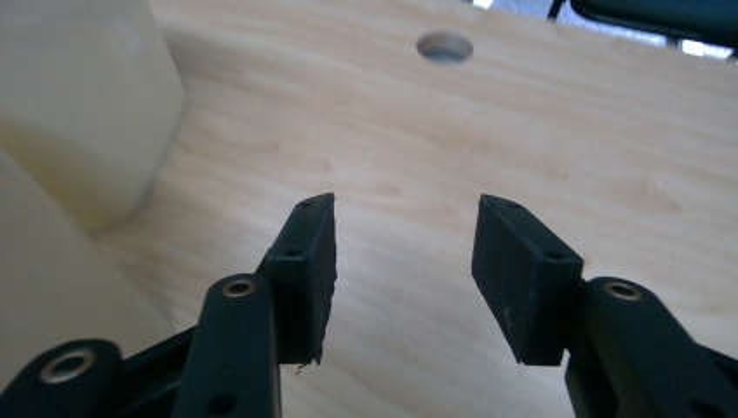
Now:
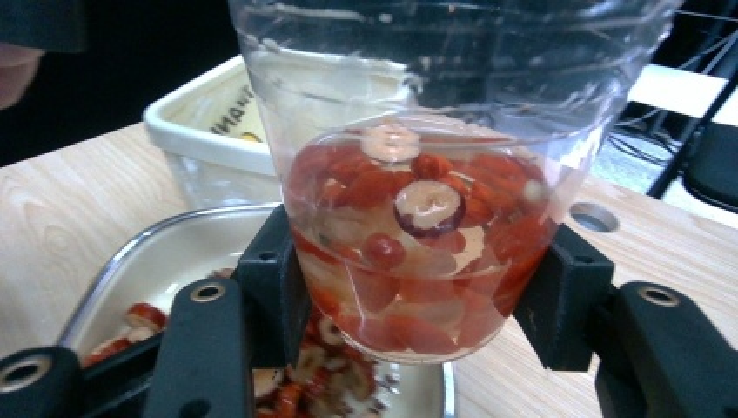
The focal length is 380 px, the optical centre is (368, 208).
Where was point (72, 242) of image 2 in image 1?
out of view
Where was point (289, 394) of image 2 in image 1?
out of view
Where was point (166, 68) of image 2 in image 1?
out of view
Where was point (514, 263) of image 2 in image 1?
out of view
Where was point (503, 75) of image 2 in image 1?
out of view
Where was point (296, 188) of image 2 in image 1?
out of view
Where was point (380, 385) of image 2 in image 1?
out of view
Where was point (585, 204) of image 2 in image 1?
[436, 34]
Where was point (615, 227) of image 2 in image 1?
[469, 55]
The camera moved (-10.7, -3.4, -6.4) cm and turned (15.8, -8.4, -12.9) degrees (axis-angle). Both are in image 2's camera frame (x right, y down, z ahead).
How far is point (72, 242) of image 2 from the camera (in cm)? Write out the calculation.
In image 1: out of view, so can't triangulate
Estimated depth: about 35.4 cm
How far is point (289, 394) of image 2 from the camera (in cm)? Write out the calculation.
In image 1: out of view, so can't triangulate
Estimated depth: about 13.1 cm
